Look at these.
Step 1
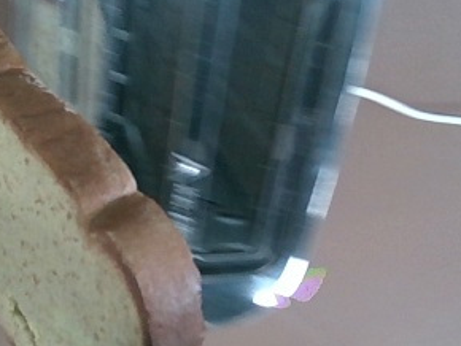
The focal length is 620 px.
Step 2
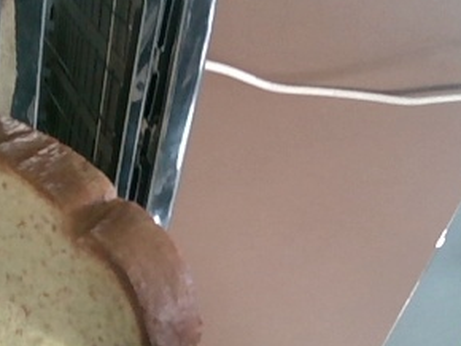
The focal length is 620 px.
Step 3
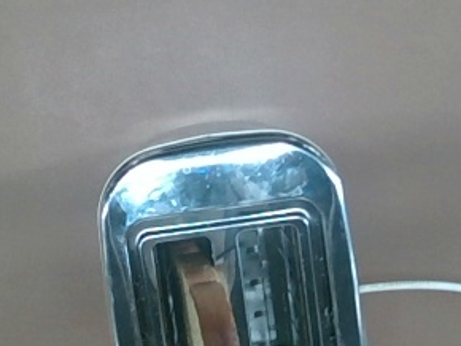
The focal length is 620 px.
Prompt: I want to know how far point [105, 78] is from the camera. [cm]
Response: 53.6

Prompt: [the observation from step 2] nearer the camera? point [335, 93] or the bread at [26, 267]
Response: bread at [26, 267]

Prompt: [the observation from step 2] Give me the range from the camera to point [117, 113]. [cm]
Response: 26.0

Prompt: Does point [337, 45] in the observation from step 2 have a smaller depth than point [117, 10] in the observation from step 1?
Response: No.

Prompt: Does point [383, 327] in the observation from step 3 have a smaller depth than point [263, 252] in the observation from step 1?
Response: No.

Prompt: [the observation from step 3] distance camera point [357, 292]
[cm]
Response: 38.5

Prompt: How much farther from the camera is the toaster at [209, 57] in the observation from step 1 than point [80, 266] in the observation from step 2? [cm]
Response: 11.4

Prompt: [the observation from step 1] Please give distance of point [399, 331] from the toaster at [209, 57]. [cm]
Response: 51.7

